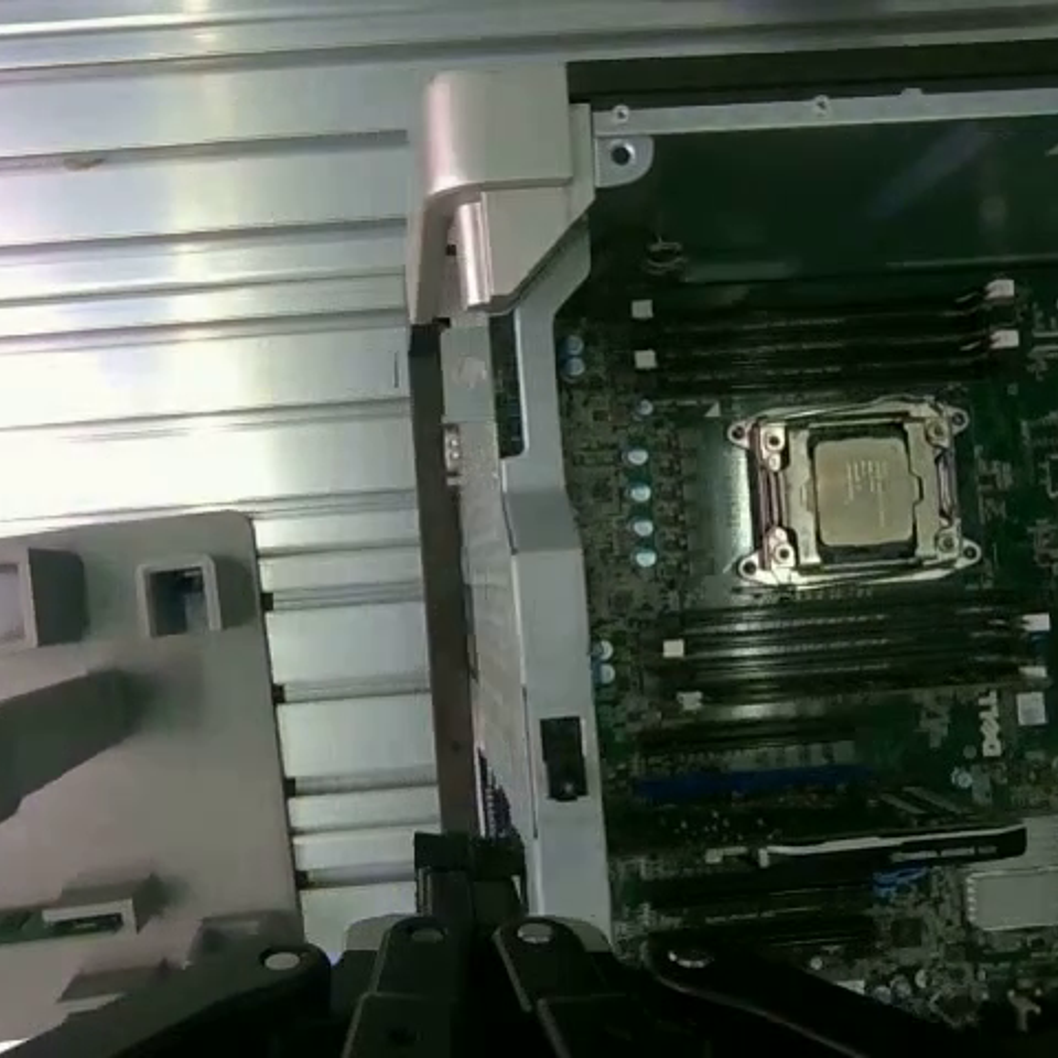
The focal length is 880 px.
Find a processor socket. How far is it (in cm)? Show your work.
Pixel: (851, 479)
Edges: (754, 500), (954, 485)
Size in pixels = √((954 − 754)² + (500 − 485)²) = 201 px
True size ≈ 8.4 cm
Distance from the camera = focal length × true size / size in pixels = 880 × 8.4 / 201 = 36.8 cm
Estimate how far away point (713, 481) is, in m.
0.36
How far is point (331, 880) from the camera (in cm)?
36.9
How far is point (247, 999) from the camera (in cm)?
10.0
